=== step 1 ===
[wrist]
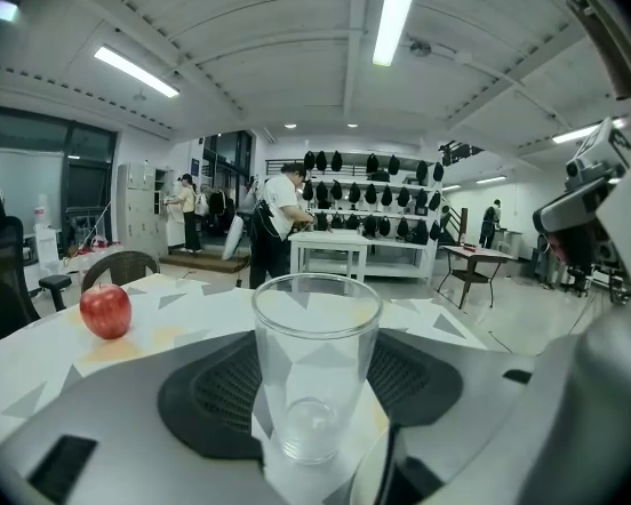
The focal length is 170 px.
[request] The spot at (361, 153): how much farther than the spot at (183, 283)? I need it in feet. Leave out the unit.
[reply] 6
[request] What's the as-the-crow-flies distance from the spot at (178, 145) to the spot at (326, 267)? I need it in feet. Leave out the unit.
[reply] 14
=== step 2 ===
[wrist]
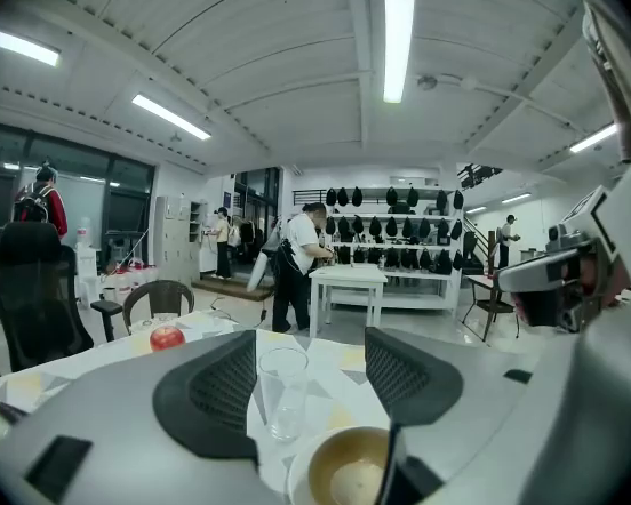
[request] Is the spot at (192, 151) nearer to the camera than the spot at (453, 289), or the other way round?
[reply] spot at (453, 289)
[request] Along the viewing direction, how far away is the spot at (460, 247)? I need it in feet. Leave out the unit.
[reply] 7
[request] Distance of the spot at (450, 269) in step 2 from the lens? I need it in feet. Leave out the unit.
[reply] 7
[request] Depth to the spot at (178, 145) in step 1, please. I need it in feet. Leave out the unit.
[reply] 10
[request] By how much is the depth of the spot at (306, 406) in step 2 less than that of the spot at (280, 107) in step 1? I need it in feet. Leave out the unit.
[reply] 7
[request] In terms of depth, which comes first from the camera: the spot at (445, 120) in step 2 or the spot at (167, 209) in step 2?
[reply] spot at (445, 120) in step 2
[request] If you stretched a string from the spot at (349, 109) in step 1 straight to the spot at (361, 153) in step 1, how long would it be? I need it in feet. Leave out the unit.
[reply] 3
